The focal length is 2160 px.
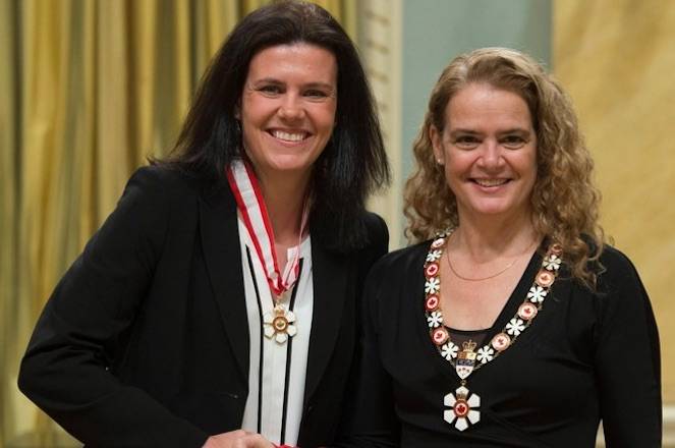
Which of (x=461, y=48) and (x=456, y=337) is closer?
(x=456, y=337)

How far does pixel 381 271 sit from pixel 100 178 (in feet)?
5.97

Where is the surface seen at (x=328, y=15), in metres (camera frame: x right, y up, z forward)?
(-0.02, 0.44, 4.51)

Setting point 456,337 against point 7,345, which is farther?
point 7,345

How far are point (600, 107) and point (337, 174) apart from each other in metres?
1.96

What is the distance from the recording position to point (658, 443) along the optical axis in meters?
4.01

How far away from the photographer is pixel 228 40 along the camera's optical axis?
175 inches

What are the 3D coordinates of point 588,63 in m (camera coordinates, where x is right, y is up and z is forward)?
(0.75, 0.48, 6.47)

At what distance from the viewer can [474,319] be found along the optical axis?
415 centimetres

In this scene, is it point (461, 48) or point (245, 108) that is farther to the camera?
point (461, 48)

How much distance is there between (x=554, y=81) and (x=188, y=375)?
0.93 m

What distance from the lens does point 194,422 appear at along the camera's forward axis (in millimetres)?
4243

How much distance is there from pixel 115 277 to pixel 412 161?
2.56 m

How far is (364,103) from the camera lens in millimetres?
4667

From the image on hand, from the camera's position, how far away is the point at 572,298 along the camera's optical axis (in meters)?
4.02

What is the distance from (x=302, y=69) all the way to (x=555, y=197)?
23.1 inches

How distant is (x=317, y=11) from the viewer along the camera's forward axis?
4.50m

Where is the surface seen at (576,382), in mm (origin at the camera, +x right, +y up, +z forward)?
(440, -291, 3965)

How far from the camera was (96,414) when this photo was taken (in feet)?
13.3

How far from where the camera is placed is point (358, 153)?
4733 mm

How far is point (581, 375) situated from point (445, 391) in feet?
0.86
